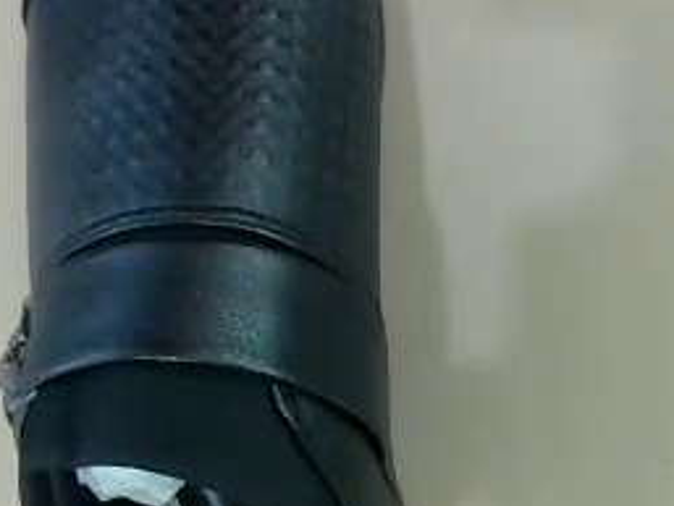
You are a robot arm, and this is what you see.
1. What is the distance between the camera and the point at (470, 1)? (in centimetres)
21.8 cm
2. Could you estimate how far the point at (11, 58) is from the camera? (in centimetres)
24.4 cm
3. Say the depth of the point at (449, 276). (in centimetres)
23.2 cm
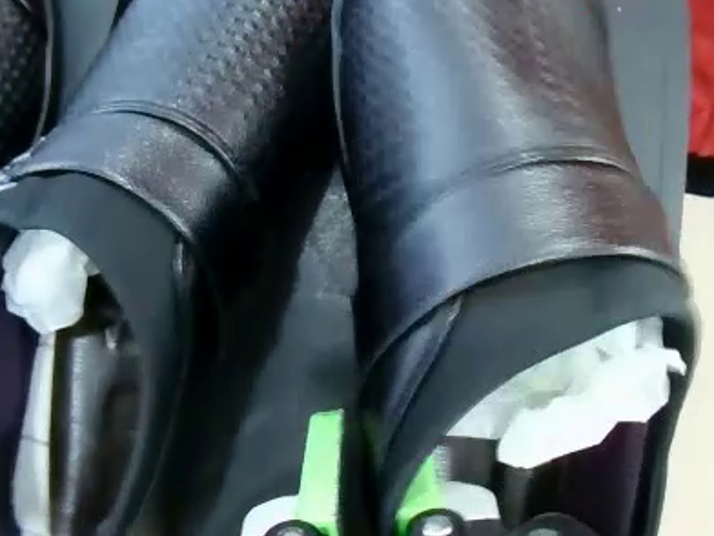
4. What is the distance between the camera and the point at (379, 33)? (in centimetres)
15.0 cm
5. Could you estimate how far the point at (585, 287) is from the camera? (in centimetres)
10.3 cm
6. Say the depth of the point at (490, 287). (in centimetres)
10.6 cm
